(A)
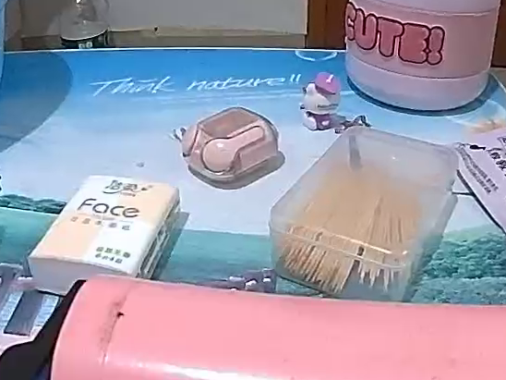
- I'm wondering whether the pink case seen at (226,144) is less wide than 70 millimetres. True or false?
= True
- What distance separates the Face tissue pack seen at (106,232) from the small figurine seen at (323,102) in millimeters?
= 160
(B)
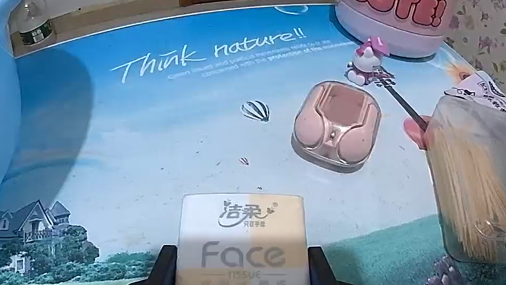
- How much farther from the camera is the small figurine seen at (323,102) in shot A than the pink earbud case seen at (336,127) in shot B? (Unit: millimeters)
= 193
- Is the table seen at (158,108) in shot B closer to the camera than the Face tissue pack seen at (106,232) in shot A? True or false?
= True
